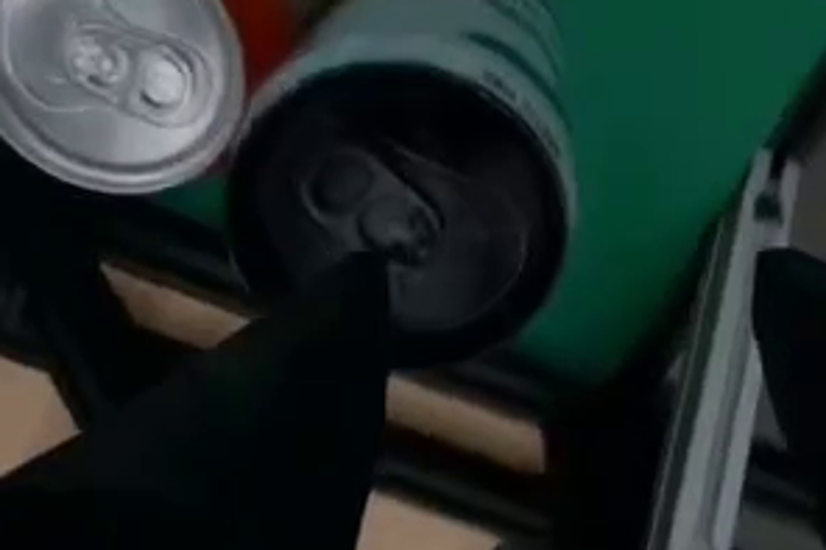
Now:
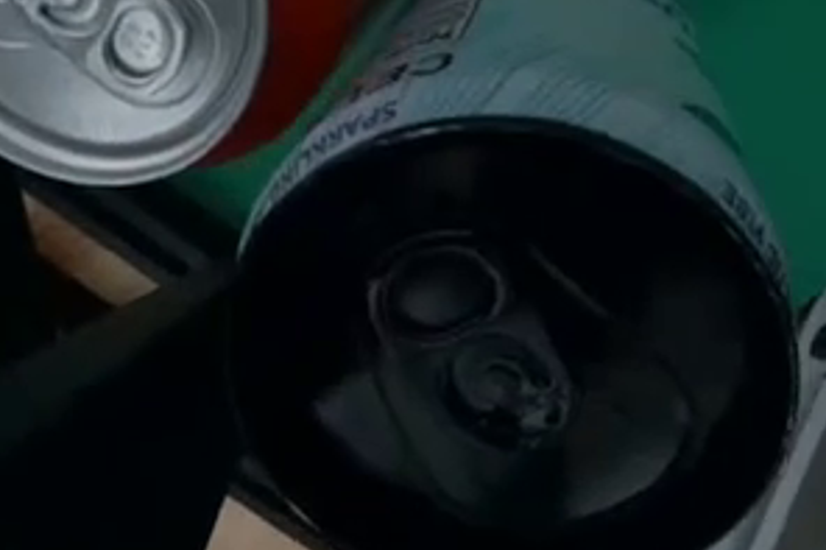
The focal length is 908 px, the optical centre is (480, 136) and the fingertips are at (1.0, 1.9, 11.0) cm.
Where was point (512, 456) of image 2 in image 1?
[420, 270]
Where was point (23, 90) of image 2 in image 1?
[90, 139]
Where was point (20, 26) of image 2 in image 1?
[79, 95]
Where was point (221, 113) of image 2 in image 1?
[227, 118]
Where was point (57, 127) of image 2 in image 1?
[118, 158]
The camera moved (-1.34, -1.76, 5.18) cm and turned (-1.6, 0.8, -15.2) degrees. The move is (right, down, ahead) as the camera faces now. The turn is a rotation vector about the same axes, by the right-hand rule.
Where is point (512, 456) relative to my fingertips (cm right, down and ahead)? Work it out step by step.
Same point in image 1: (420, 270)
Lens distortion: small
Without the rotation = (420, 270) rotated by (1.6, -0.8, 15.2) degrees = (378, 223)
Shift in y = 223 - 456 = -233 px
Pixels from centre = 223 - 136 = 87 px
Depth = (focal length * move down - pixels from centre * move ahead) / shift = (908 * (-1.76) - 87 * 5.18) / (-233) = (-1598.08 - 450.66) / (-233) = -2048.74 / (-233) = 8.8 cm
Right of the camera = (x - centre x) * depth / focal length = (512 - 480) * 8.8 / 908 = 0.3 cm
Down from the camera = (y - centre y) * depth / focal length = (456 - 136) * 8.8 / 908 = 3.1 cm
Offset = (right, down, depth) - fingertips = (0.3, 3.1, 8.8) - (1.0, 1.9, 11.0) = (-0.7, 1.2, -2.2) cm
Between the fingers? yes
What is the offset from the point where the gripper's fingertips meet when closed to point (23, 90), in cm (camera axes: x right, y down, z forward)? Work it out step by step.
Same point in image 1: (90, 139)
Lens distortion: small
Without the rotation = (90, 139) rotated by (1.6, -0.8, 15.2) degrees = (91, 9)
Shift in y = 9 - 90 = -81 px
Pixels from centre = 9 - 136 = -127 px
Depth = (focal length * move down - pixels from centre * move ahead) / shift = (908 * (-1.76) - (-127) * 5.18) / (-81) = (-1598.08 - (-657.86)) / (-81) = -940.22 / (-81) = 11.6 cm
Right of the camera = (x - centre x) * depth / focal length = (23 - 480) * 11.6 / 908 = -5.8 cm
Down from the camera = (y - centre y) * depth / focal length = (90 - 136) * 11.6 / 908 = -0.6 cm
Offset = (right, down, depth) - fingertips = (-5.8, -0.6, 11.6) - (1.0, 1.9, 11.0) = (-6.8, -2.5, 0.6) cm
Between the fingers? no
